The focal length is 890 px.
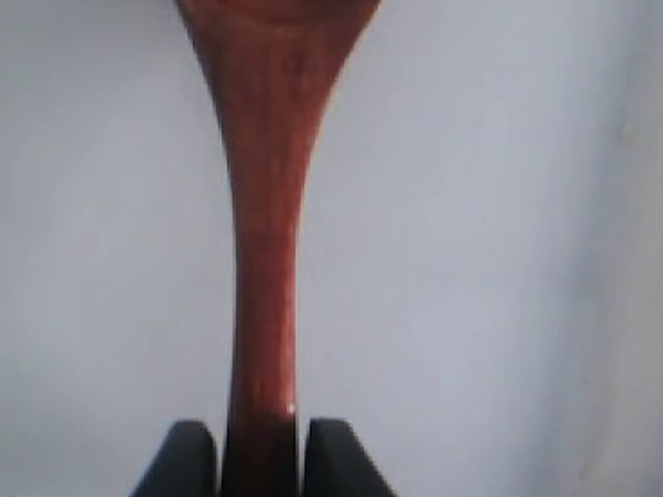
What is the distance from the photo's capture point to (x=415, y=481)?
0.152 metres

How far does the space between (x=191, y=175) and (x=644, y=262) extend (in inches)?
3.13

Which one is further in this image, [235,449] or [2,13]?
[2,13]

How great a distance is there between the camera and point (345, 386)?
0.151 m

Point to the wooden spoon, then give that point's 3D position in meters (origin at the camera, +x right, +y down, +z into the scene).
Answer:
(271, 126), at (-0.007, -0.015, 0.109)

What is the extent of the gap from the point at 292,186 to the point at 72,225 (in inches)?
2.12

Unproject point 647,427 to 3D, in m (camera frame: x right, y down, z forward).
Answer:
(0.053, 0.030, 0.156)

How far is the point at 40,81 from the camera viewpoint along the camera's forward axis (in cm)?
14.7

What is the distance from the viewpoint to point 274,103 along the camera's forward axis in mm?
109

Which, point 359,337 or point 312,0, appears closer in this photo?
point 312,0

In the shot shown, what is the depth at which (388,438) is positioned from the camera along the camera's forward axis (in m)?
0.152

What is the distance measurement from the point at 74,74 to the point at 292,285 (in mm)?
66

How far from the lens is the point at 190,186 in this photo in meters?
0.149

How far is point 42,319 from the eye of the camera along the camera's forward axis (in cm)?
14.4

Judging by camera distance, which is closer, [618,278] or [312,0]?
[312,0]

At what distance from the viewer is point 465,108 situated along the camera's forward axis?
0.517 ft

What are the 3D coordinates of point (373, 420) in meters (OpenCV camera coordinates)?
(0.007, 0.029, 0.151)

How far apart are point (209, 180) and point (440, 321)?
4.6 centimetres
